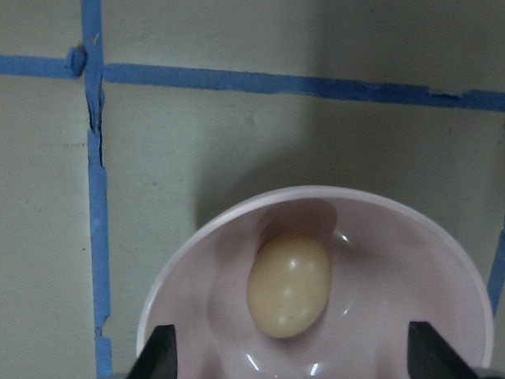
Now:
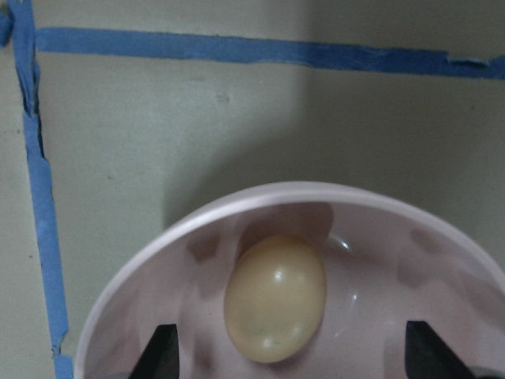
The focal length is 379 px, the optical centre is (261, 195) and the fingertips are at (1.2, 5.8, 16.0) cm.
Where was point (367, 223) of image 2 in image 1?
[366, 221]
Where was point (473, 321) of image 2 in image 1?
[452, 308]
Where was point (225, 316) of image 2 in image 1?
[246, 299]
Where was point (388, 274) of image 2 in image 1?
[384, 266]
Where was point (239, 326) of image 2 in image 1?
[259, 306]
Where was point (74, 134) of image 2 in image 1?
[128, 147]
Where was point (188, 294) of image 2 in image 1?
[217, 281]
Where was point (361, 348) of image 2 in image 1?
[360, 329]
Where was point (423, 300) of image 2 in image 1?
[412, 289]
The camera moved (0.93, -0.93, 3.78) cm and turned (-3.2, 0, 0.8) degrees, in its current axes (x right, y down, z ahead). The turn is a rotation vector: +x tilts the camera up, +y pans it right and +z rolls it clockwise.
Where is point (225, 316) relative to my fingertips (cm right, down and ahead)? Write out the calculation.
In image 1: (246, 299)
Lens distortion: small
Without the rotation = (246, 299) rotated by (3.2, 0, -0.8) degrees = (247, 277)
Disparity in y = 277 − 316 = -39 px
Pixels from centre = 277 − 195 = 82 px
Depth = (focal length × move down − pixels from centre × move ahead) / disparity = (379 × (-0.93) − 82 × 3.78) / (-39) = (-352.47 − 309.96) / (-39) = -662.43 / (-39) = 17.0 cm
Right of the camera = (x − centre x) × depth / focal length = (225 − 261) × 17.0 / 379 = -1.6 cm
Down from the camera = (y − centre y) × depth / focal length = (316 − 195) × 17.0 / 379 = 5.4 cm
Offset = (right, down, depth) − fingertips = (-1.6, 5.4, 17.0) − (1.2, 5.8, 16.0) = (-2.8, -0.4, 1.0) cm
Between the fingers? maybe
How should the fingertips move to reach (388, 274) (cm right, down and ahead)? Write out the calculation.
In image 1: (384, 266)
Lens distortion: small
Without the rotation = (384, 266) rotated by (3.2, 0, -0.8) degrees = (384, 243)
Disparity in y = 243 − 274 = -31 px
Pixels from centre = 243 − 195 = 48 px
Depth = (focal length × move down − pixels from centre × move ahead) / disparity = (379 × (-0.93) − 48 × 3.78) / (-31) = (-352.47 − 181.44) / (-31) = -533.91 / (-31) = 17.2 cm
Right of the camera = (x − centre x) × depth / focal length = (388 − 261) × 17.2 / 379 = 5.8 cm
Down from the camera = (y − centre y) × depth / focal length = (274 − 195) × 17.2 / 379 = 3.6 cm
Offset = (right, down, depth) − fingertips = (5.8, 3.6, 17.2) − (1.2, 5.8, 16.0) = (4.6, -2.2, 1.2) cm
Between the fingers? no
